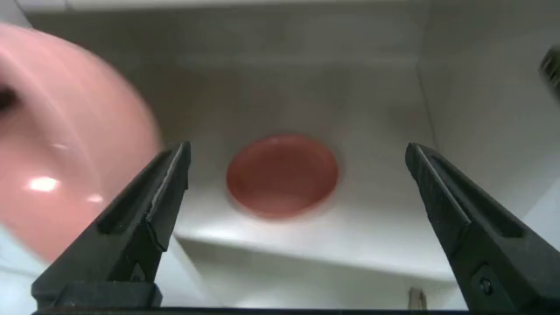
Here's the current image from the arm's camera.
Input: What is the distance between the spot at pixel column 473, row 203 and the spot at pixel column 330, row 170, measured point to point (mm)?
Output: 351
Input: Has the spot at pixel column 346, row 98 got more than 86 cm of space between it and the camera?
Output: no
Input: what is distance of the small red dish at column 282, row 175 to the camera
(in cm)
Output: 45
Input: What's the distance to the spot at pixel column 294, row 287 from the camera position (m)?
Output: 0.59
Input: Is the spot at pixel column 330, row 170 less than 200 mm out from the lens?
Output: no
